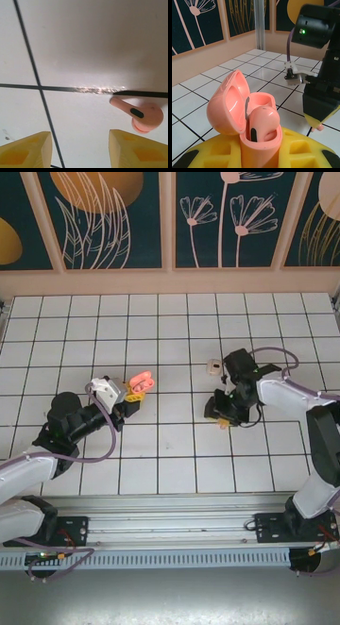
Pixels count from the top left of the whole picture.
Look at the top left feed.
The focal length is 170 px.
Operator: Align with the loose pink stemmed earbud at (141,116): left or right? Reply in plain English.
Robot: To grasp the loose pink stemmed earbud at (141,116), the jaws have to slide right.
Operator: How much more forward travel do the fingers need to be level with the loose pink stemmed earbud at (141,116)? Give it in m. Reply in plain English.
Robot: Along the tool axis, the loose pink stemmed earbud at (141,116) sits beyond the tool tip by 0.011 m.
